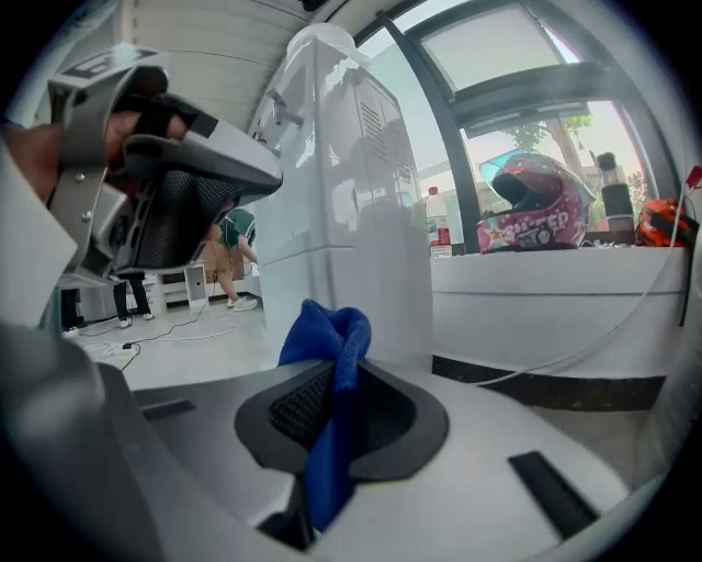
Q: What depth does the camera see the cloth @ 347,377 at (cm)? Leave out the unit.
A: 9.3
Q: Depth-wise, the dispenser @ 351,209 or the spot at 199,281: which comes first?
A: dispenser @ 351,209
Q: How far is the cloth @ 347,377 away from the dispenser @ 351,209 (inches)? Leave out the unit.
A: 6.6
